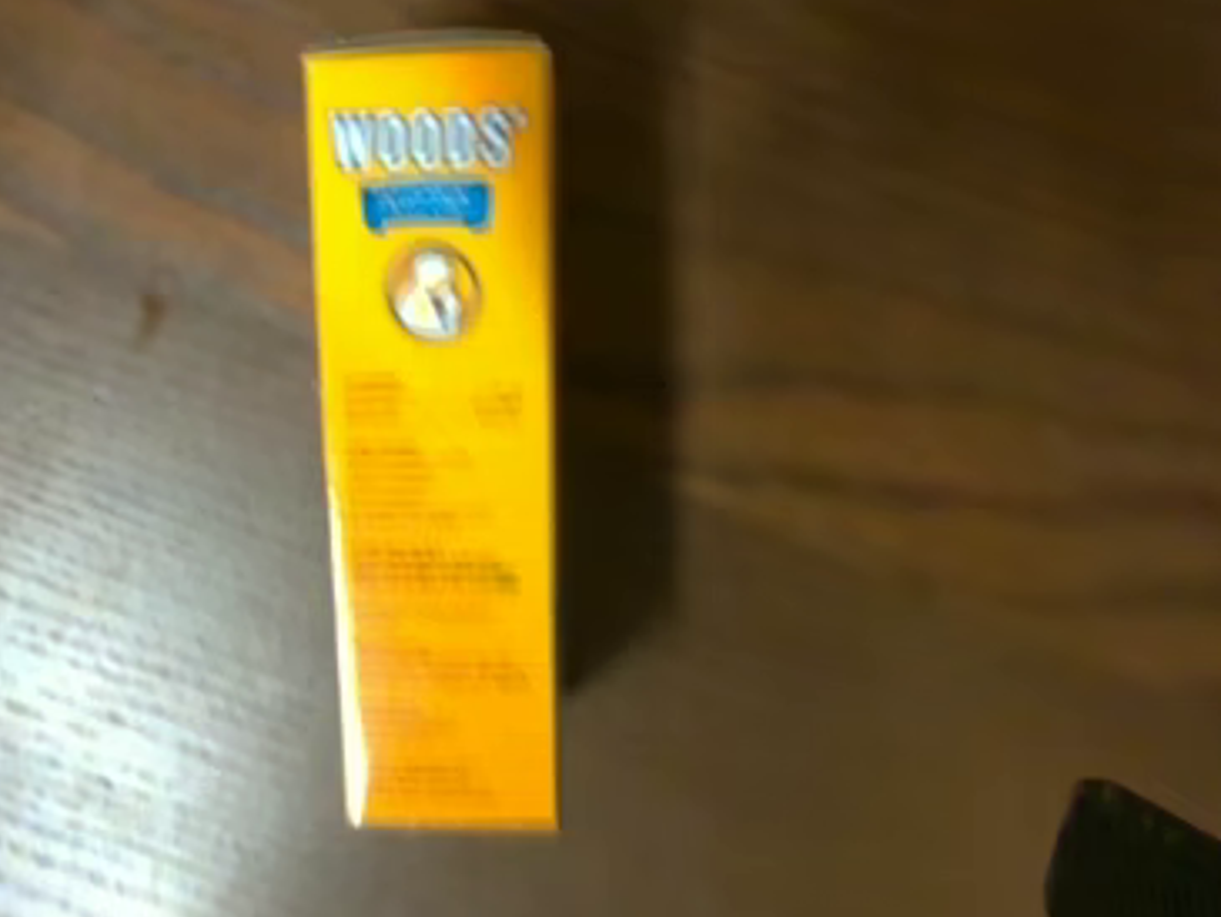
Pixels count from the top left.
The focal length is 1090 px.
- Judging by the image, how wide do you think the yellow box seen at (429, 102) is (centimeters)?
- ~4.0 centimeters
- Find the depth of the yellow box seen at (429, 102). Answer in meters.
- ~0.181 meters
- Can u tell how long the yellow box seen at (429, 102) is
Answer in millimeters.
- ~142 millimeters
